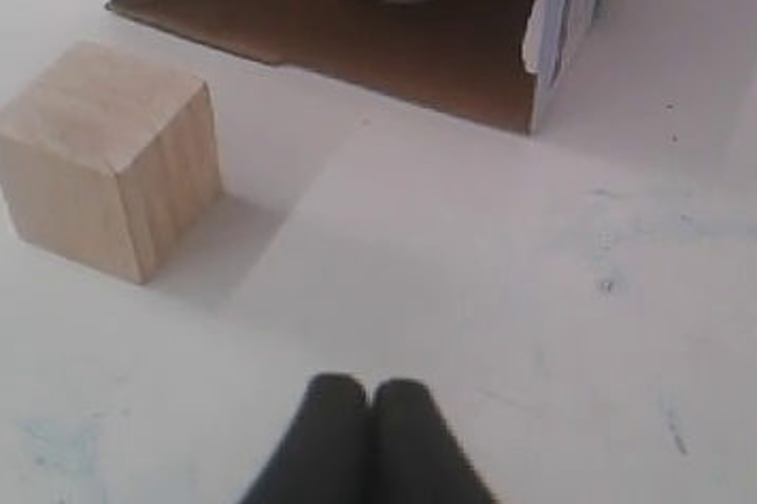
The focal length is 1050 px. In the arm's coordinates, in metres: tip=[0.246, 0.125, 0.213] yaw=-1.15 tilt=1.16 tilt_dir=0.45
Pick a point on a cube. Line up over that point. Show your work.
Cube: pixel (105, 149)
Spot straight below the gripper: below the picture
Offset right in the picture ≈ -0.103 m
Offset up in the picture ≈ 0.216 m
Picture right, in the arm's axes = (cos(yaw), sin(yaw)) = (cos(-1.15), sin(-1.15)) = (0.408, -0.913)
Picture up, in the arm's axes = (-sin(yaw), cos(yaw)) = (0.913, 0.408)
Move = offset right · picture right + offset up · picture up = -0.103 · (0.408, -0.913) + 0.216 · (0.913, 0.408) = (0.155, 0.182) m
Goal = tip + move = (0.246, 0.125) + (0.155, 0.182) = (0.401, 0.307) m
Length of the move = √(0.155² + 0.182²) = 0.239 m
Lined up already (within 0.02 m)? 0.239 ≥ 0.02, so no
